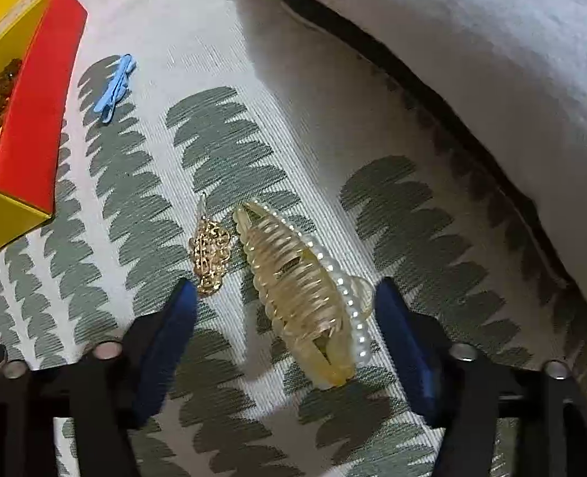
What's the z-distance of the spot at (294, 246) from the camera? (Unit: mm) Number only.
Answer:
144
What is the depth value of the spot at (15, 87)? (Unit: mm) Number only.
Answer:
170
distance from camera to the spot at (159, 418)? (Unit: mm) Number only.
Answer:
167
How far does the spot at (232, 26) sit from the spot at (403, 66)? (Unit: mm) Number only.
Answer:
125
